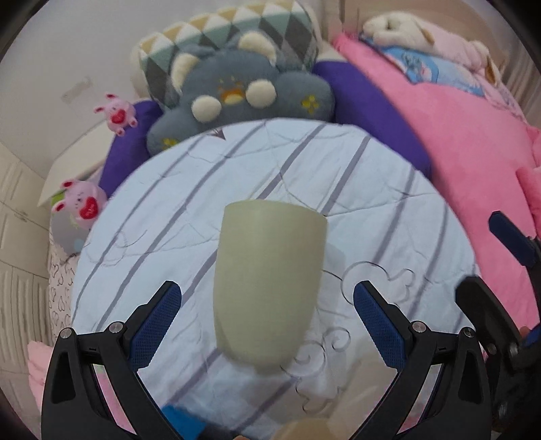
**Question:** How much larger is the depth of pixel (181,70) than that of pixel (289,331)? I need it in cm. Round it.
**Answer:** 40cm.

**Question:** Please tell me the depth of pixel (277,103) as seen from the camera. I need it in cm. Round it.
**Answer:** 58cm.

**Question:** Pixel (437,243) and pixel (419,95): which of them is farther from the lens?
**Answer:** Pixel (419,95).

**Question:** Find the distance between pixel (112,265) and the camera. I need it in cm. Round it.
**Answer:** 20cm.

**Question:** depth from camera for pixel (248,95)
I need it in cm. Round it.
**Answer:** 56cm.

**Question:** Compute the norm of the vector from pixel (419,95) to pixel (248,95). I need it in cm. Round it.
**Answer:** 56cm.

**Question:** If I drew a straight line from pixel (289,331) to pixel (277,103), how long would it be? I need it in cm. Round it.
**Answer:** 64cm.

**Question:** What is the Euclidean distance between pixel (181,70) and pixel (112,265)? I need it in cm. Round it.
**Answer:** 64cm.

